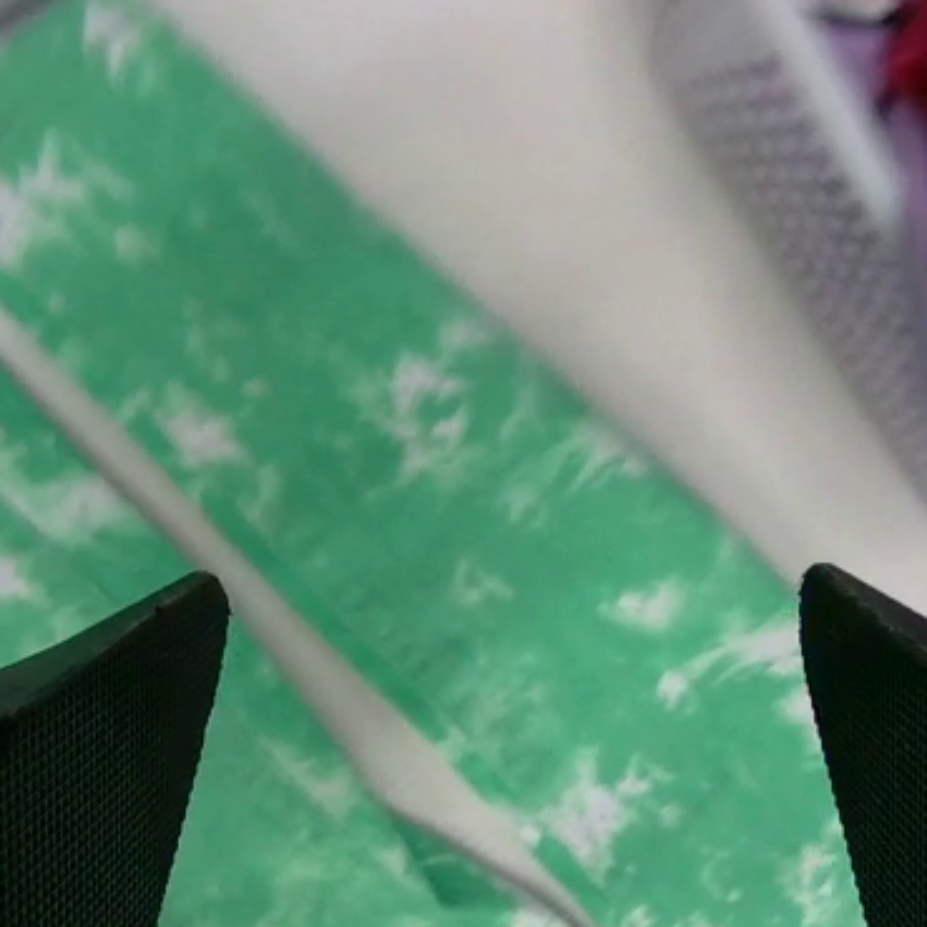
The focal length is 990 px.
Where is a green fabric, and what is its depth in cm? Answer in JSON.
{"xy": [558, 614], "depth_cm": 35.2}
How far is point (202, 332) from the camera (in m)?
0.288
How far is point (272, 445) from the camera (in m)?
0.300
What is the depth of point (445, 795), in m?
0.340
